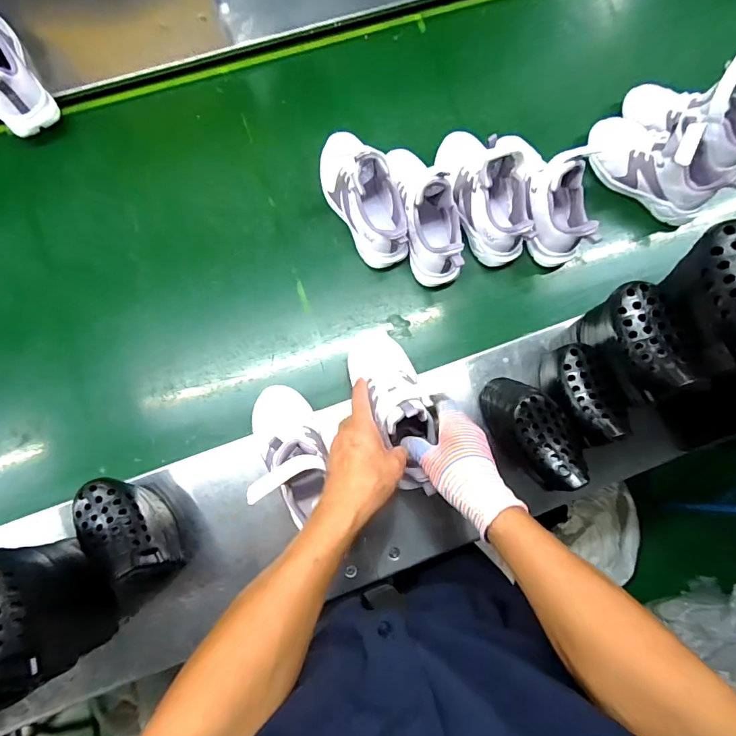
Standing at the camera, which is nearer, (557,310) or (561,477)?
(561,477)

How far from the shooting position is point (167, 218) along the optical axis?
2.061ft

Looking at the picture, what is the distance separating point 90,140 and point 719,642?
1666mm

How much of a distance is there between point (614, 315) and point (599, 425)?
5.03 inches

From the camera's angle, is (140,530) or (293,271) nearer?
(140,530)

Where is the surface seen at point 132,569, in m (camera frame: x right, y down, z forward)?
(-0.239, 0.204, 0.428)

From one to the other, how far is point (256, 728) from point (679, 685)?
0.291 metres

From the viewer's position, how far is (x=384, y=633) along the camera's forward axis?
0.335m

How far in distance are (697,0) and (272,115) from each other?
2.445 ft

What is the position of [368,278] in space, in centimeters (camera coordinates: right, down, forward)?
(0.1, -13.6, 65.1)

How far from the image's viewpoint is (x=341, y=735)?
0.259m

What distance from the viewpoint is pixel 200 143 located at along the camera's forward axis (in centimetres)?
64.4

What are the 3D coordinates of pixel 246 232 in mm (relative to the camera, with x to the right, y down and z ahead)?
(-181, -203, 637)

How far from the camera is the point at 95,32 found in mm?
659

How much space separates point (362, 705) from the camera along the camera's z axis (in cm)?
28.2

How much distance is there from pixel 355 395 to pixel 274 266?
0.858ft

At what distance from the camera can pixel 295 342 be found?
624mm

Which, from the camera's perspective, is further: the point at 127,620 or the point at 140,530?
the point at 127,620

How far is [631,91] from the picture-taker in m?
0.697

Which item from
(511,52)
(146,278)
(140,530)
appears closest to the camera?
(140,530)

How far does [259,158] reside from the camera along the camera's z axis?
653mm

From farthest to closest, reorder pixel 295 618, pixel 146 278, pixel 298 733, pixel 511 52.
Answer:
pixel 511 52 → pixel 146 278 → pixel 295 618 → pixel 298 733

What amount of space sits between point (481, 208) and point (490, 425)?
1.005 feet
